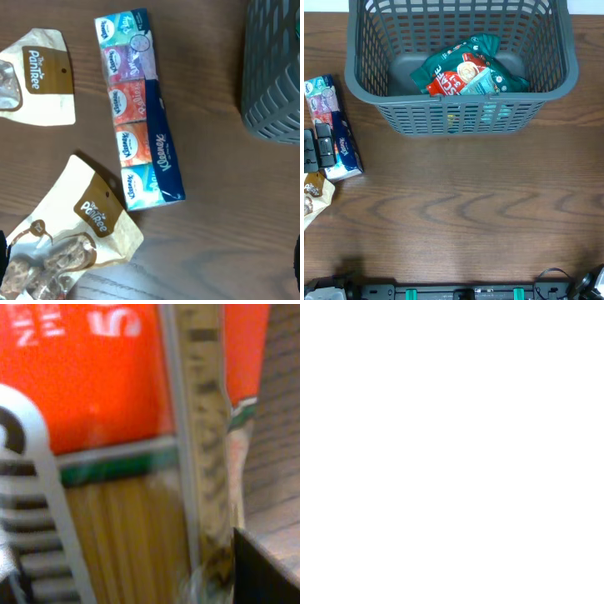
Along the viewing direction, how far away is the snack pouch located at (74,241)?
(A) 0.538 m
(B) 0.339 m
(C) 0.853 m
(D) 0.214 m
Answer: (B) 0.339 m
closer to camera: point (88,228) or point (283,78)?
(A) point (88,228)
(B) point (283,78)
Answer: (B) point (283,78)
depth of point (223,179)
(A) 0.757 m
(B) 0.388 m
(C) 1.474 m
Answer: (B) 0.388 m
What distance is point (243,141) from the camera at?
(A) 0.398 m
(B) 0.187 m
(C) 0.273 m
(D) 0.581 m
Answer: (A) 0.398 m
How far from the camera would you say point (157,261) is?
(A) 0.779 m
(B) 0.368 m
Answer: (B) 0.368 m
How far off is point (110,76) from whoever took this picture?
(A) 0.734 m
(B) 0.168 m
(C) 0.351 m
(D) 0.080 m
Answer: (C) 0.351 m
